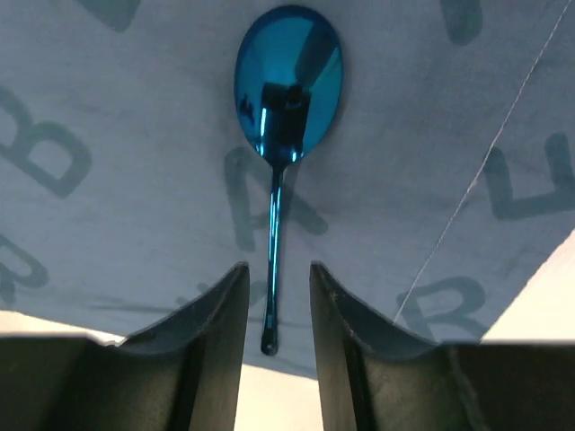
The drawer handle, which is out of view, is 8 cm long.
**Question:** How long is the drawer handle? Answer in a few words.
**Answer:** 8 cm

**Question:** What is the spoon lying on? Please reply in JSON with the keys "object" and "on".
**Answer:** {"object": "spoon", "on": "grey sheet with dark letters"}

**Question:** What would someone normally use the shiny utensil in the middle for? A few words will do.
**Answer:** eating or stirring food

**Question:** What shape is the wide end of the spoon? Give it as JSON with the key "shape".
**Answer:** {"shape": "oval"}

**Question:** camera distance: the spot at pixel (110, 324) less than the spot at pixel (52, 171)? Yes or no?
**Answer:** no

**Question:** From the camera, how far is the spot at pixel (524, 220)?
**Answer:** about 6.2 inches

**Question:** Depth of the spot at pixel (276, 189) from the viewer?
**Answer:** about 6.4 inches

**Question:** From this vantage point, how far off is the spoon at (287, 81)?
**Answer:** about 5.1 inches

